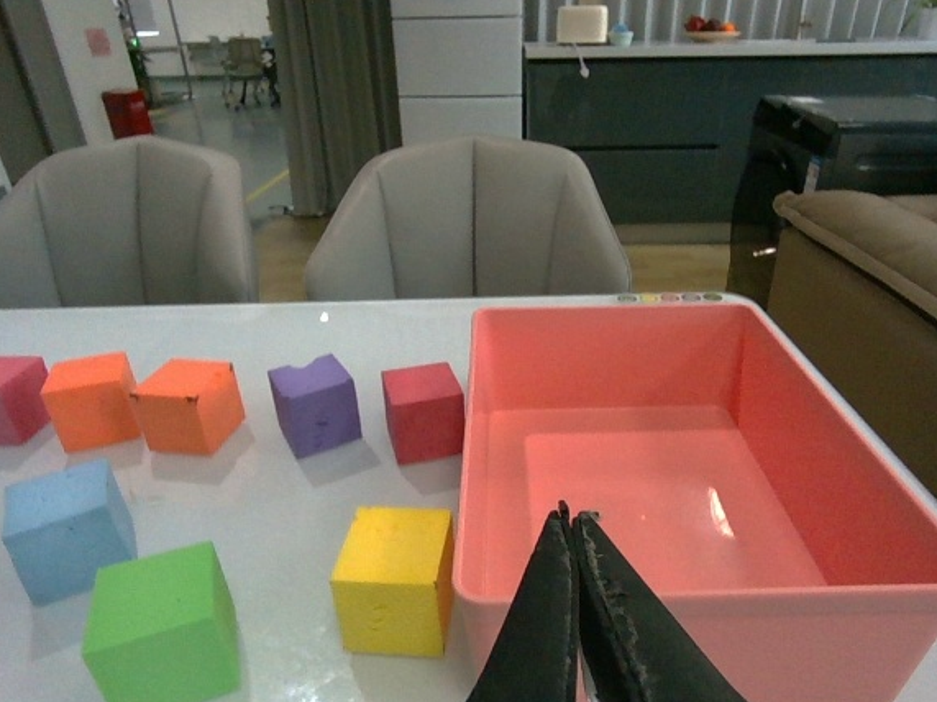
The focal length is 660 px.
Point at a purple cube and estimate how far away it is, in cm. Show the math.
Position in the image: (317, 407)
Endpoints: (306, 366), (329, 449)
Size in the image = √((329 - 306)² + (449 - 366)²) = 86 px
Real size ≈ 7.3 cm
Depth = focal length · real size / size in the image = 660 · 7.3 / 86 = 56.0 cm
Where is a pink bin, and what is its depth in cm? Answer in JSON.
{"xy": [755, 502], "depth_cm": 49.5}
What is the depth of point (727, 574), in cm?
43.4
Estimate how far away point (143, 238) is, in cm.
104.0
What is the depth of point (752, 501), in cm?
49.5
